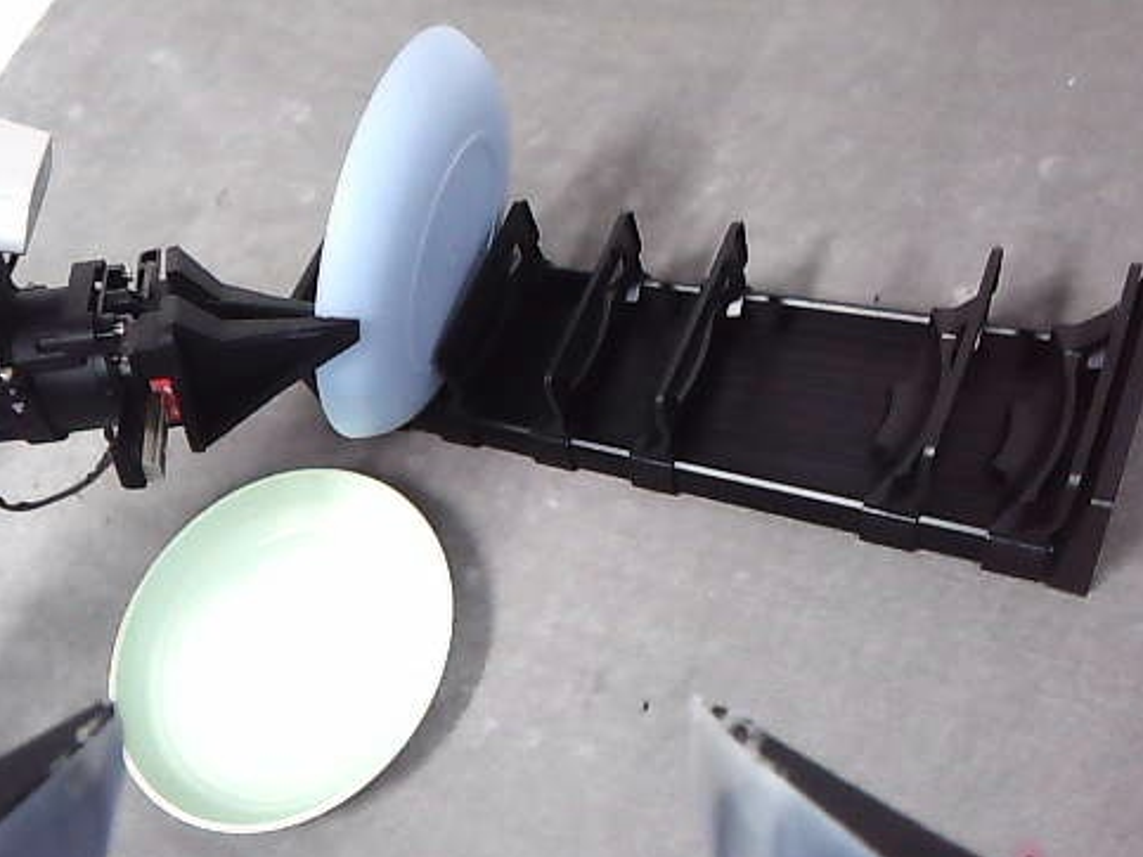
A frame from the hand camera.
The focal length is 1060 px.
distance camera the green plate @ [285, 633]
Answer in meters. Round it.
0.58 meters
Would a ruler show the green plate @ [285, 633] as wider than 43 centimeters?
no
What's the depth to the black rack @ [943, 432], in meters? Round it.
0.44 meters
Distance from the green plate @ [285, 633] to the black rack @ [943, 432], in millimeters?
336 millimeters
